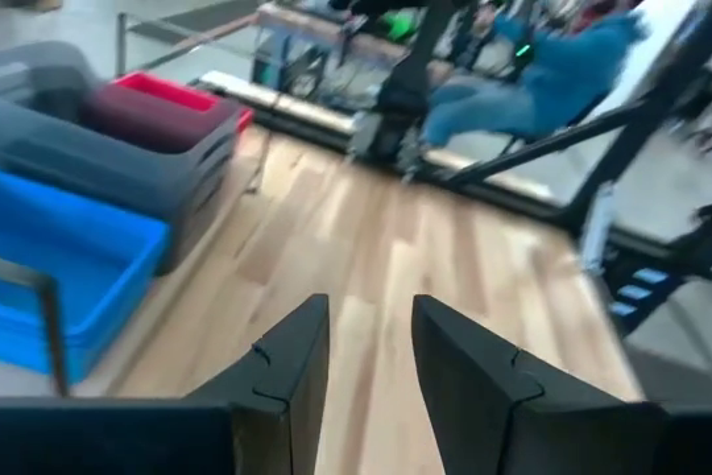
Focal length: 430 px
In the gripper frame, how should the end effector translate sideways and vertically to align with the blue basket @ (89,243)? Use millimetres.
204 to the left, 58 down
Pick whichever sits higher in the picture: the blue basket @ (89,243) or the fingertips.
the blue basket @ (89,243)
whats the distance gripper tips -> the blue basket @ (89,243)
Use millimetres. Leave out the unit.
299
